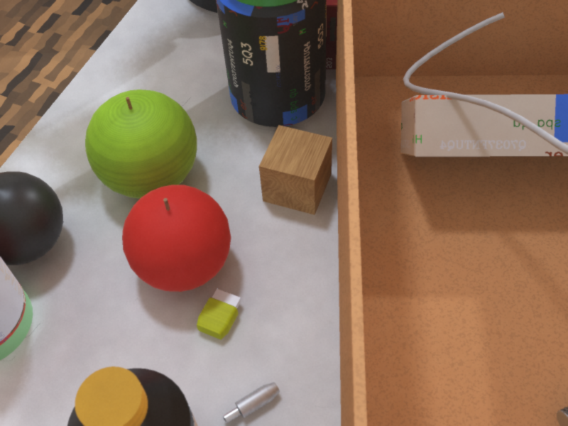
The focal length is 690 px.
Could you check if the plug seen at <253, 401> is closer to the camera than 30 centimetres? No.
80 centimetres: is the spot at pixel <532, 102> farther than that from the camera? No.
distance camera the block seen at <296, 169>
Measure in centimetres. 49.1 centimetres.
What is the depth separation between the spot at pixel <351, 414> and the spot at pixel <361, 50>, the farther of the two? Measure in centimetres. 30.0 centimetres.
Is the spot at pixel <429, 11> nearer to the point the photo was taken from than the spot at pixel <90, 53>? Yes.
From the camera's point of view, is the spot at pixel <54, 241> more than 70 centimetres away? No.
